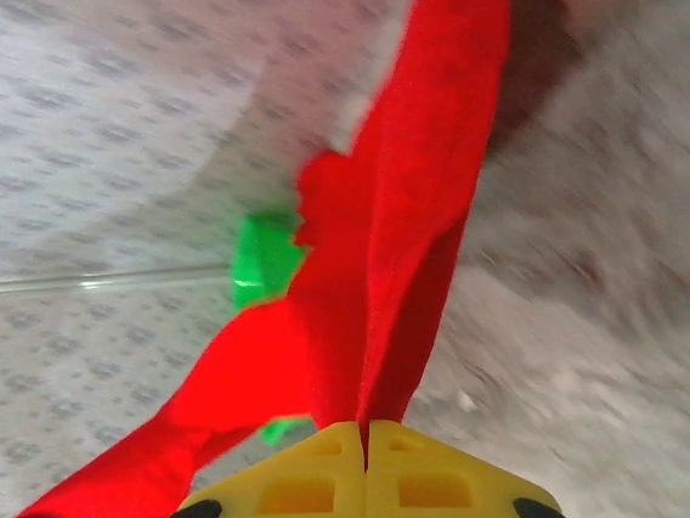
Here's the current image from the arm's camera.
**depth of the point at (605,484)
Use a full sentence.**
The range from the camera to the point at (605,484) is 0.322 m.

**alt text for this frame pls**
Yellow gripper jaws pinching a red cloth

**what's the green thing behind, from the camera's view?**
It's partly behind the red cloth.

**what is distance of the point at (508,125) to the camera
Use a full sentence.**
The range from the camera to the point at (508,125) is 0.386 m.

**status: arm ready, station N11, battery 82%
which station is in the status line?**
N11

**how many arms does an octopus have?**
Eight

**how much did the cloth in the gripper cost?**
Can't tell, nothing in the photo shows its price.

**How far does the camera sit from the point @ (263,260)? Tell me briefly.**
The point @ (263,260) appears at a camera distance of 0.804 m.

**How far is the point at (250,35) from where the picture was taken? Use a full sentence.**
Measured from the camera, the point at (250,35) is 0.511 m away.

